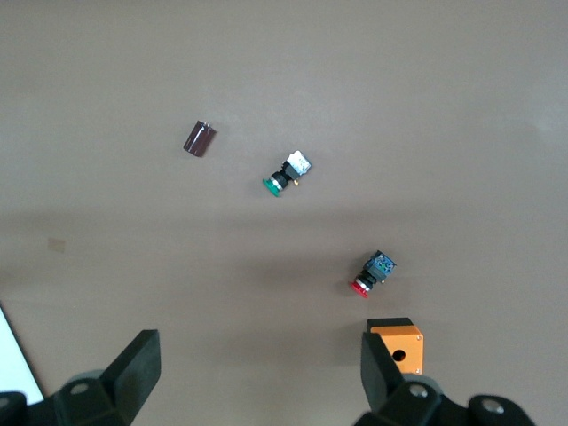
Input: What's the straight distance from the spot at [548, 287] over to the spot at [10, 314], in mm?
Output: 963 millimeters
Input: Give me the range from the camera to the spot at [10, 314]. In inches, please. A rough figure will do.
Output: 24 inches
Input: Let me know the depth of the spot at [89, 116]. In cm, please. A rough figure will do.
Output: 56 centimeters
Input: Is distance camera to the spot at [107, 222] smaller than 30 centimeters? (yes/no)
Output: no
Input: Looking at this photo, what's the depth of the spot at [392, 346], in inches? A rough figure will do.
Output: 22 inches
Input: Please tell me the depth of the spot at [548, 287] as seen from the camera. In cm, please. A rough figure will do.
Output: 59 centimeters
